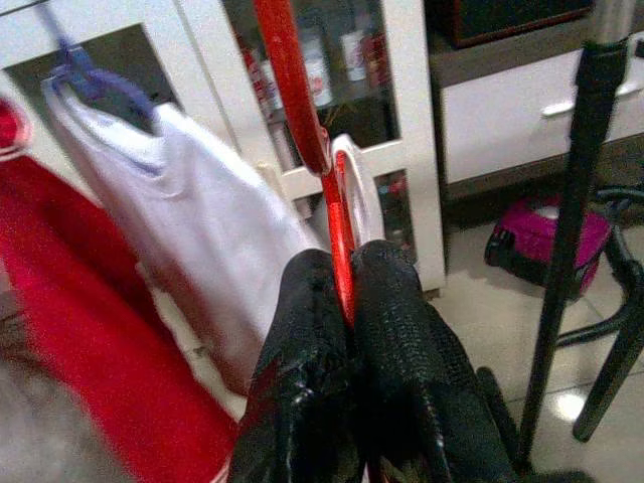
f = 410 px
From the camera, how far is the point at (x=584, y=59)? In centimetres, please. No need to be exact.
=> 28 centimeters
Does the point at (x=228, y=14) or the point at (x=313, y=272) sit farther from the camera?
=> the point at (x=228, y=14)
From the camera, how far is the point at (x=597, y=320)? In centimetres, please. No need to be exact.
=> 92 centimeters
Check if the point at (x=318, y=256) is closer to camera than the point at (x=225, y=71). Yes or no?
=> yes
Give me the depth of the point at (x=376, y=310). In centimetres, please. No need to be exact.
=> 7 centimeters
